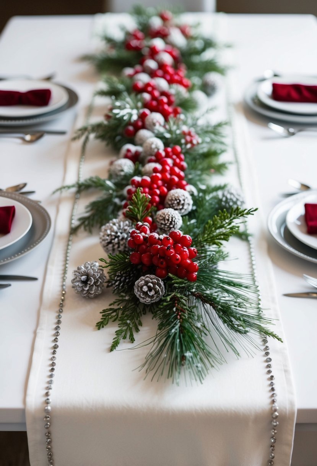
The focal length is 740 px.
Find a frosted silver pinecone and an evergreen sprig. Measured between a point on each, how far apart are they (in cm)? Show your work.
Frosted silver pinecone: pixel (115, 235), depth ≈ 111.3 cm
Evergreen sprig: pixel (138, 207), depth ≈ 110.2 cm
Gap in the image plane ≈ 5.5 cm
Depth gap = 111.3 − 110.2 = 1.1 cm
Straight-line distance = √(gap in the image plane² + depth gap²) = √(5.5² + 1.1²) = 5.6 cm
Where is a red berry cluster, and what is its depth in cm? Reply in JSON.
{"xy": [161, 177], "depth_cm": 119.5}
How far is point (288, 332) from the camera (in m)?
1.027
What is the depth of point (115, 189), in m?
1.279
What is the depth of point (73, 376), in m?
0.967
